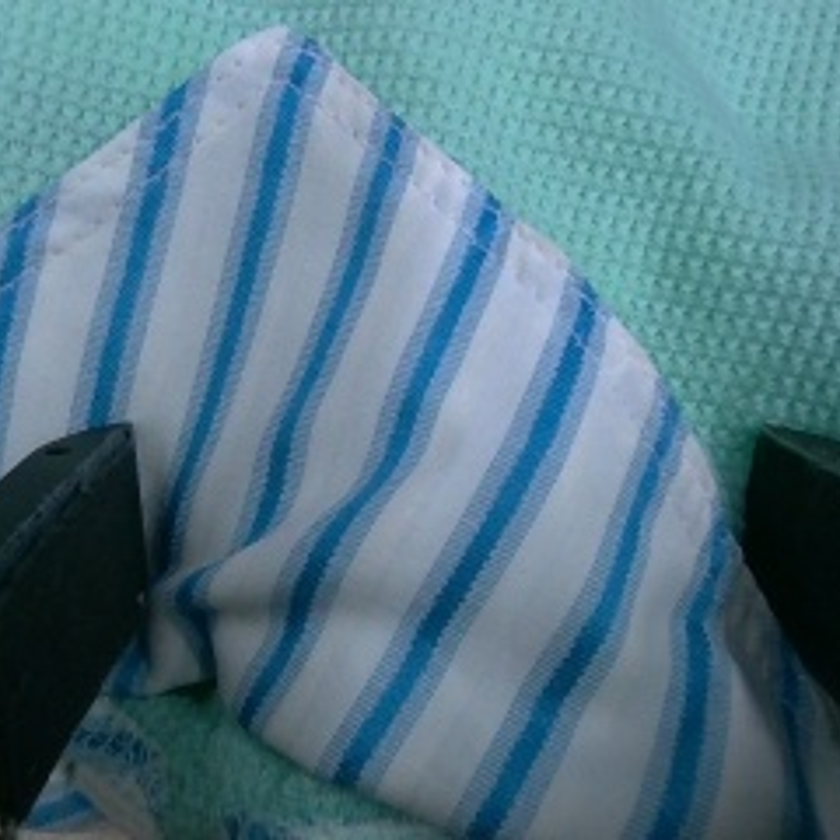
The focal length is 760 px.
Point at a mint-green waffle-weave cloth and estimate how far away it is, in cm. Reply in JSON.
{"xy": [813, 173], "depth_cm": 10.8}
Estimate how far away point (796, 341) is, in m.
0.090
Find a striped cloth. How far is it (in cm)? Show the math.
Location: (453, 596)
Opposite edges: (315, 772), (489, 192)
Size in pixels = √((489 - 315)² + (772 - 192)²) = 606 px
Physical size ≈ 6.9 cm
Distance = focal length · physical size / size in pixels = 760 · 6.9 / 606 = 8.7 cm
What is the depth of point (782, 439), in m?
0.088
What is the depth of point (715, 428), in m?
0.093
